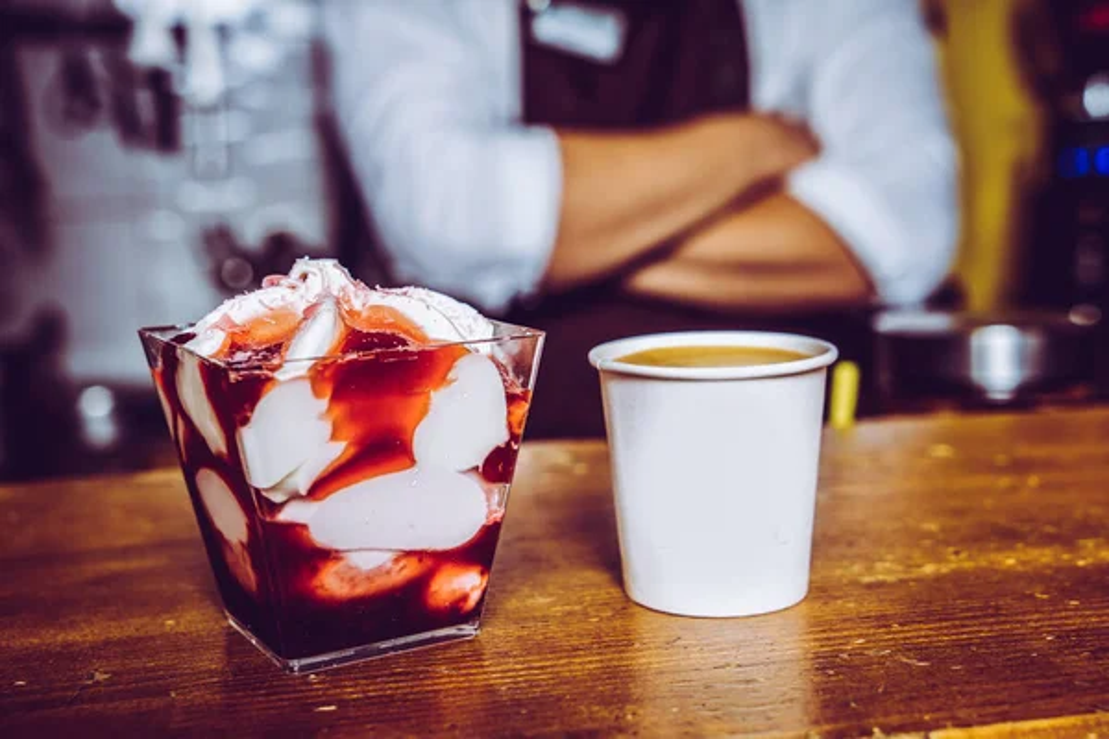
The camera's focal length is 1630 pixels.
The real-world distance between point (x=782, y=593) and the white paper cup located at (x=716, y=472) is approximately 0.038 metres.
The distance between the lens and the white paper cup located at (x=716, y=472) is 0.406 metres.
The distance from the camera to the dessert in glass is 0.377 metres.
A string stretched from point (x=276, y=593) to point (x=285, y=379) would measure 0.053 metres.
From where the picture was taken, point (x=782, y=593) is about 0.416 metres away.
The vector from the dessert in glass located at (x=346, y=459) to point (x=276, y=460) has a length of 0.016 metres.
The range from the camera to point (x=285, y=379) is 0.367 metres.
